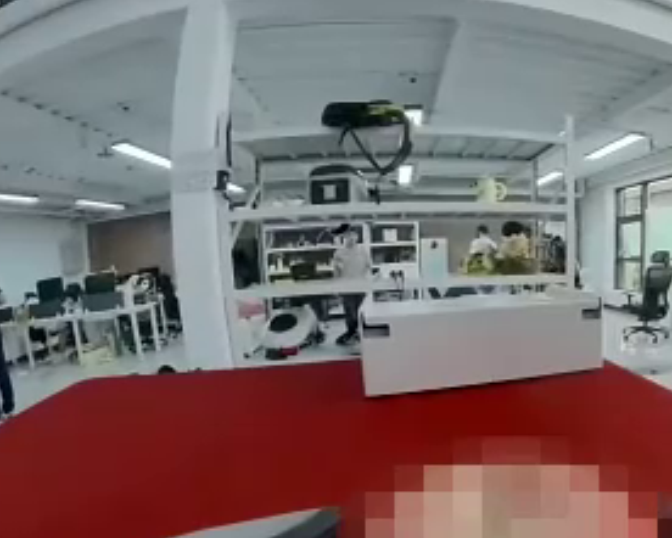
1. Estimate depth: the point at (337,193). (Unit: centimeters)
224.5 cm
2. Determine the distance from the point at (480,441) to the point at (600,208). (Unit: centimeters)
603.6 cm
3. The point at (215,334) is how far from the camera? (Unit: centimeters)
212.2 cm
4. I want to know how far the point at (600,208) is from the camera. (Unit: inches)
185.6 in
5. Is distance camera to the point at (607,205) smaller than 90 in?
no
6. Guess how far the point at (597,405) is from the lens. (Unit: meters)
0.228 m
